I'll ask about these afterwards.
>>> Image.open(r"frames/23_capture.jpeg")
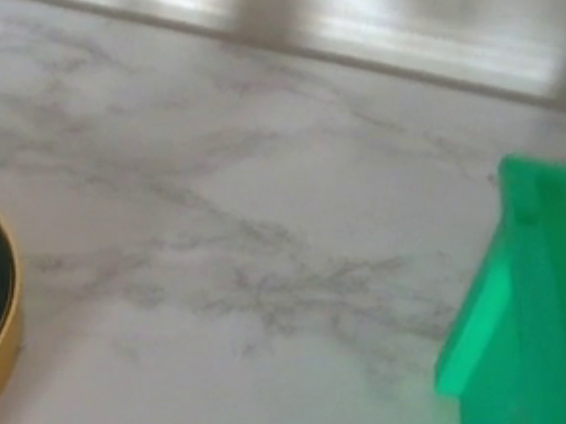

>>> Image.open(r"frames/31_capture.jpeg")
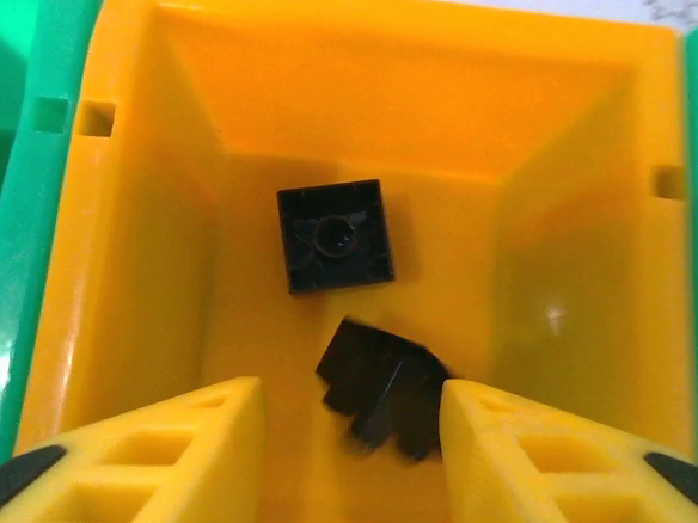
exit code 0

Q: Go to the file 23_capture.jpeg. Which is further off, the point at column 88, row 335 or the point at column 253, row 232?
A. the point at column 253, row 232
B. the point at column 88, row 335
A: A
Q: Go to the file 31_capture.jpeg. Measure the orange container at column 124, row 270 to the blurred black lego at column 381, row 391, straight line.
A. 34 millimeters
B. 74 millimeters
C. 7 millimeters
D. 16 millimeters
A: B
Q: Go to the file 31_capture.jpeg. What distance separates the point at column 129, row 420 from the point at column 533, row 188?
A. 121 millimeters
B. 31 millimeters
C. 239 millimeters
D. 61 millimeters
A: A
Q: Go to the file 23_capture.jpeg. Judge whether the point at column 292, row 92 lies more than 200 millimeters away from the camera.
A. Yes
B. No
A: A
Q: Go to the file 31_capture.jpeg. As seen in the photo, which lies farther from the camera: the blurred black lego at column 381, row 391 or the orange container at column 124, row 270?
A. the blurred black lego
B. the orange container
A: A
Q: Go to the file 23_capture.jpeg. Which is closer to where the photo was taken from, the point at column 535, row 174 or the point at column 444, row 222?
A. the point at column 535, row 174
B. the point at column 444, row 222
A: A
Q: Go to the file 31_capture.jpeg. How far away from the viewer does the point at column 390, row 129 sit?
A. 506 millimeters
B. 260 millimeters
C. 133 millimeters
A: C
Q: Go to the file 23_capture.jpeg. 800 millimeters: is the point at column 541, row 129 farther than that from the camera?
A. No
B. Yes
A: A
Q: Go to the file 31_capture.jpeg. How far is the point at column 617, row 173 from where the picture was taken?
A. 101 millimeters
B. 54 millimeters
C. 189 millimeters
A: A
